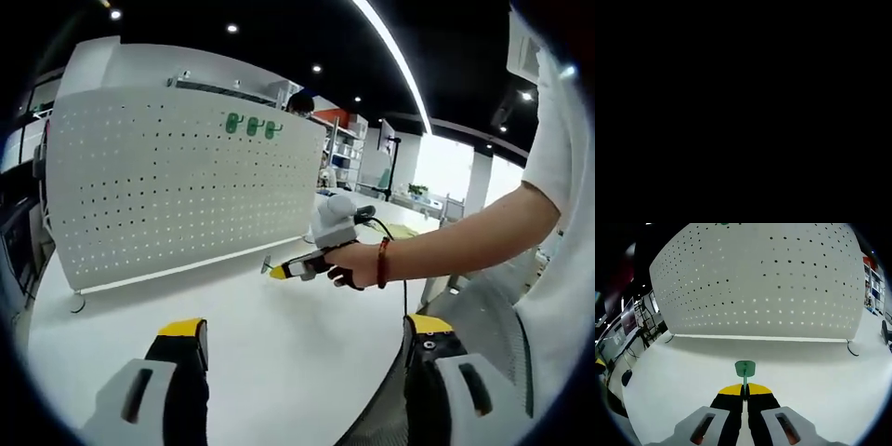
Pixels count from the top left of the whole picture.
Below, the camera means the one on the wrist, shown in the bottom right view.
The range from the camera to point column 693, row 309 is 25.3 centimetres.
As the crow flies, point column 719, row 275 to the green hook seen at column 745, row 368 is 18.9 centimetres.
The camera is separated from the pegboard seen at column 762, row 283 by 16.7 centimetres.
